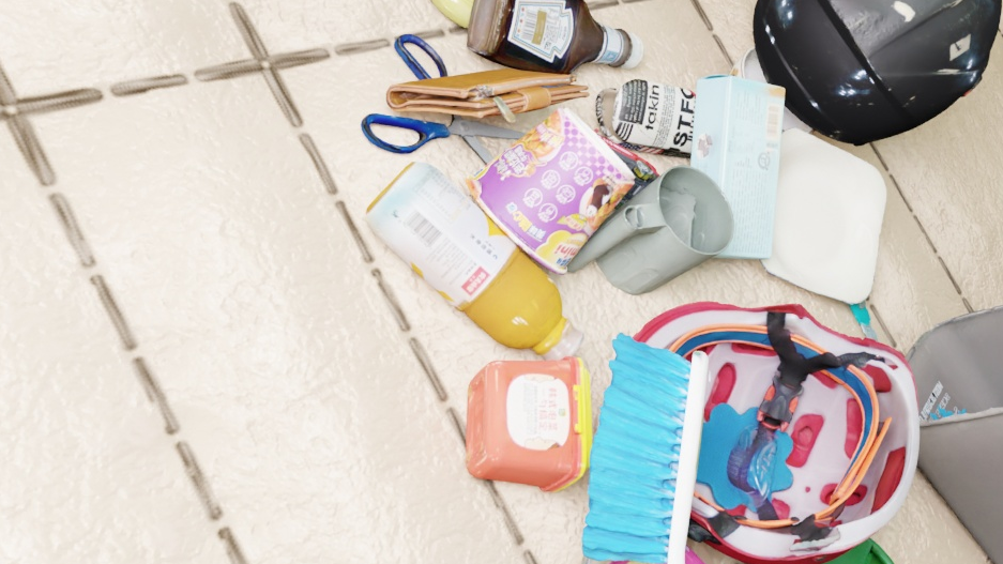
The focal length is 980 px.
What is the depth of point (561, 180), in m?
0.733
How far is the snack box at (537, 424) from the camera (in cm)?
71.5
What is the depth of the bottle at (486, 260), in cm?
75.0
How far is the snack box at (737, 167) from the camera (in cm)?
94.8
